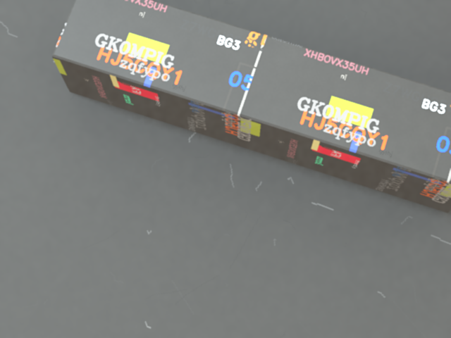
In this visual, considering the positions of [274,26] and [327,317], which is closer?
[327,317]

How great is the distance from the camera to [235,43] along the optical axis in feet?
1.305

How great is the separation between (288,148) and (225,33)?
5.7 centimetres

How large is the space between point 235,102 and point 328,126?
0.040 metres

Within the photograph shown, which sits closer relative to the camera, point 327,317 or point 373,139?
point 373,139

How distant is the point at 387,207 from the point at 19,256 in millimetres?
168

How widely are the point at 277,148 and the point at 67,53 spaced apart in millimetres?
101

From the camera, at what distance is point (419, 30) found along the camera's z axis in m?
0.449

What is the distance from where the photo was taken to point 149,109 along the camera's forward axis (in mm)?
425

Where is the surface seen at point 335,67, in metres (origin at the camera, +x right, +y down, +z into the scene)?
(0.046, -0.043, 0.395)

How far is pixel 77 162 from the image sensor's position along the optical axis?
17.07 inches

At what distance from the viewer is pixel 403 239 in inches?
16.67

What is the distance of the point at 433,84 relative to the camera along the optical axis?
442mm

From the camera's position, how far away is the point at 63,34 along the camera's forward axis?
399 mm

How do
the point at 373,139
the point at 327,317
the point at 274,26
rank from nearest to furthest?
1. the point at 373,139
2. the point at 327,317
3. the point at 274,26

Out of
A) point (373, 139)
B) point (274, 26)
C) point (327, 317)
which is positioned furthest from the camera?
point (274, 26)

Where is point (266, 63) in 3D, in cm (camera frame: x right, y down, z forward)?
(1.7, -4.4, 39.5)

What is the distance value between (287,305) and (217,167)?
0.071 metres

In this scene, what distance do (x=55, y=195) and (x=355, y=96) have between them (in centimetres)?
14.4

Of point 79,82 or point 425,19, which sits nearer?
point 79,82

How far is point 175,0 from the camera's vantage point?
1.490 ft

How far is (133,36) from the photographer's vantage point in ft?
1.308

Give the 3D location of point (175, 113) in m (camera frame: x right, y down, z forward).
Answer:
(-0.023, -0.025, 0.418)
